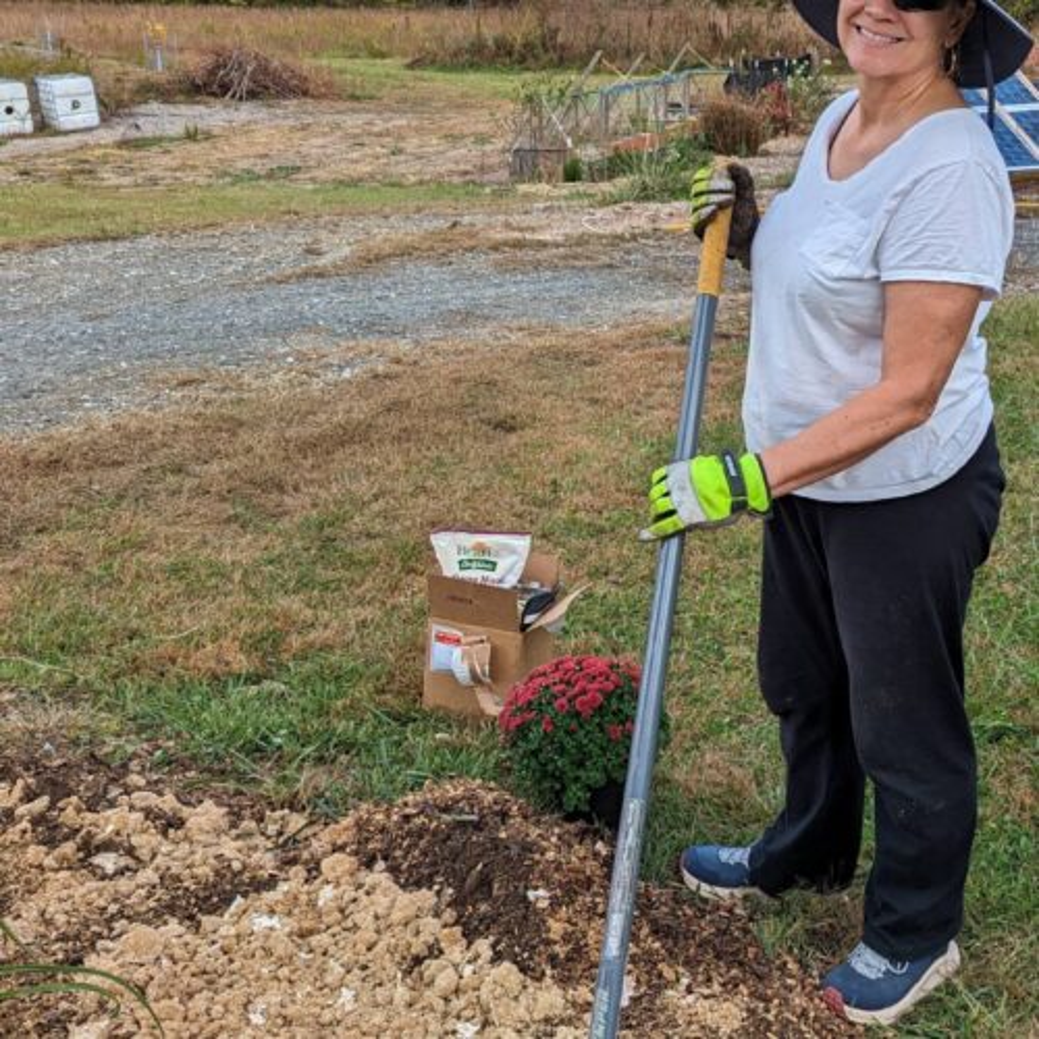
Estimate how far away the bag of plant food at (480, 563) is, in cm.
344.3
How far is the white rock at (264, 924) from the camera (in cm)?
251.6
